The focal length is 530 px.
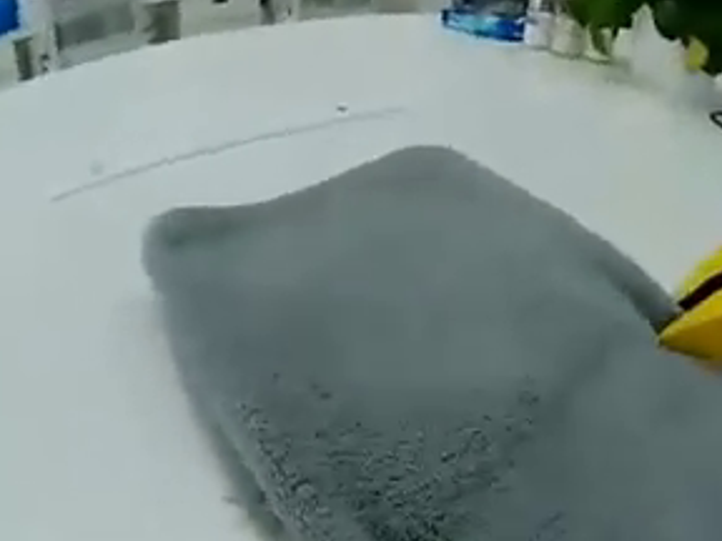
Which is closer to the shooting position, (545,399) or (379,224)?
(545,399)

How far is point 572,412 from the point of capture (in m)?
0.147

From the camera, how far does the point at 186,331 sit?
0.571 feet

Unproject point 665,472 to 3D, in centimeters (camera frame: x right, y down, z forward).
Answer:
(8.9, 5.6, 12.8)

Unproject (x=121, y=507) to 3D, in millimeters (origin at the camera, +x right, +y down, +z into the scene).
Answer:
(-74, 68, 137)

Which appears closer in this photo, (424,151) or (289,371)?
(289,371)

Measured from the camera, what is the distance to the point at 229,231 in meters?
0.215

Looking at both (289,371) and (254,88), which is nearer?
(289,371)

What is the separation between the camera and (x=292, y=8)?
8.312ft

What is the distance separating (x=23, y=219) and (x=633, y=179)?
1.385ft

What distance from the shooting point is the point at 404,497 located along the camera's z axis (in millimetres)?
124

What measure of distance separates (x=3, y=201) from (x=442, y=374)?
346mm

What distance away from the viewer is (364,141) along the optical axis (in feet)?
1.241

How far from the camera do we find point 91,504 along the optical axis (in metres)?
0.137

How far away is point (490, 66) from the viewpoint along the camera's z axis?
2.080 ft

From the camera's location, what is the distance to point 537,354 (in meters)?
0.167

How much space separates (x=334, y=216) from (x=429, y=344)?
0.083 meters

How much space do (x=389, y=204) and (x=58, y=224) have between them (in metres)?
0.203

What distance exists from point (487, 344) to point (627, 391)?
0.164ft

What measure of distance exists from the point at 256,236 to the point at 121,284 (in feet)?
0.248

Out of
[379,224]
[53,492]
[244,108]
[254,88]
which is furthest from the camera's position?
[254,88]

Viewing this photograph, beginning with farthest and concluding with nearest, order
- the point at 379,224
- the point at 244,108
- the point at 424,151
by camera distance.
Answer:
the point at 244,108 → the point at 424,151 → the point at 379,224

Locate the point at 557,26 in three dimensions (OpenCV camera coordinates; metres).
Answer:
(0.296, -0.394, 0.733)
